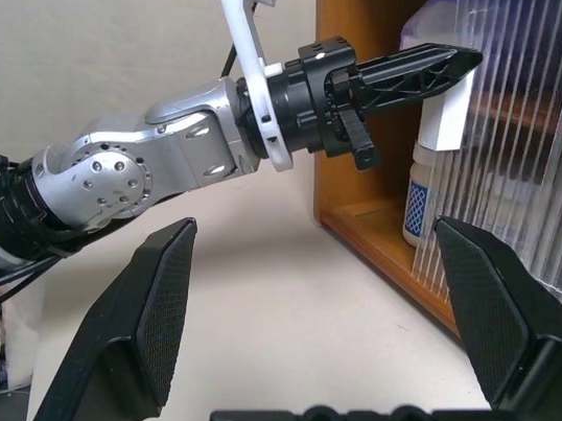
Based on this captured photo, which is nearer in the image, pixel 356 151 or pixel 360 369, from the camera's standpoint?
pixel 356 151

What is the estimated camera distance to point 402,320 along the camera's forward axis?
0.290m

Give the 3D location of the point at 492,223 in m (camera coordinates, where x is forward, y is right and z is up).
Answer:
(0.240, 0.124, -0.007)

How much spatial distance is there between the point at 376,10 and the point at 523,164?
0.615 feet

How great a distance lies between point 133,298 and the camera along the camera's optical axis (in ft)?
0.247

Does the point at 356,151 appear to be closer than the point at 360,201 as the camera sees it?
Yes

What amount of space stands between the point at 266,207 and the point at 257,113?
24.8 centimetres

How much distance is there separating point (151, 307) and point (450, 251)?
7.1 centimetres

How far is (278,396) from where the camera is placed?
24.1 centimetres

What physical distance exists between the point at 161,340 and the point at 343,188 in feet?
1.047

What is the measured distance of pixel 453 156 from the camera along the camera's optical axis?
0.254 metres

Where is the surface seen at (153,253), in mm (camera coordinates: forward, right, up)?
(87, -27, -9)

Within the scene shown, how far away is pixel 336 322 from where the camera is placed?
291 mm

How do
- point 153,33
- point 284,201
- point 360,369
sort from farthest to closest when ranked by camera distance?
1. point 153,33
2. point 284,201
3. point 360,369

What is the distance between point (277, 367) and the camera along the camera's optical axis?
0.258 metres

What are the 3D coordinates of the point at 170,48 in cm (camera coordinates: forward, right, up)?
(85.3, -22.9, 33.7)

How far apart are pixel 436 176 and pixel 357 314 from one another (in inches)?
4.41

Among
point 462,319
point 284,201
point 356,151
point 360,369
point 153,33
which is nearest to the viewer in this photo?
point 462,319

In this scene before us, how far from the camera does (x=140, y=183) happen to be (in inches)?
9.00

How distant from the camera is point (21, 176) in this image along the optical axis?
0.751ft

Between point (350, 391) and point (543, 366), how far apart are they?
0.192 m

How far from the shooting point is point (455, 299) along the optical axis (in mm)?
97
